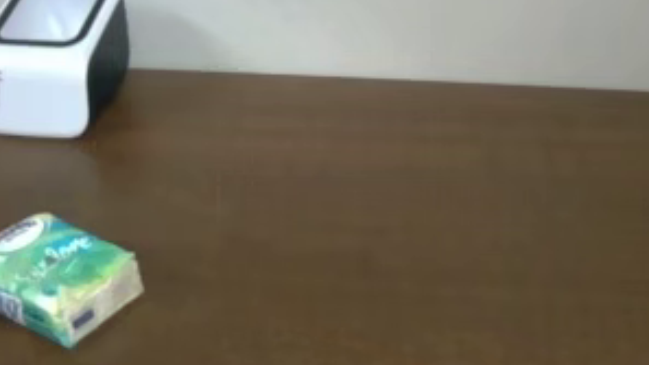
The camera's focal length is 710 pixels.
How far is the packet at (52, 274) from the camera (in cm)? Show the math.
Actual size ≈ 5.7 cm
Edges: (26, 327), (76, 227)
Size in pixels = √((76 - 26)² + (327 - 227)²) = 112 px
Distance = focal length × actual size / size in pixels = 710 × 5.7 / 112 = 36.1 cm
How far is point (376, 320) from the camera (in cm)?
36.0
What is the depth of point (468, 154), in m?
0.515
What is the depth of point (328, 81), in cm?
62.8
